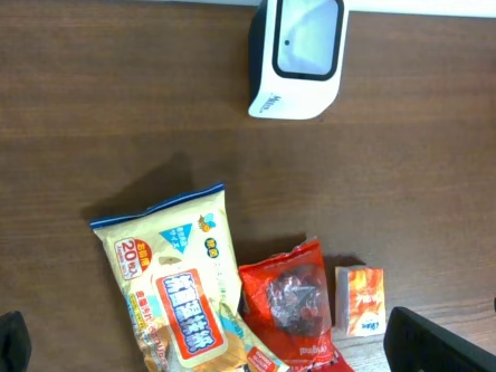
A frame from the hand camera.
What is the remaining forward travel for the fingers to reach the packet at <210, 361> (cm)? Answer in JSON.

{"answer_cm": 16.8}

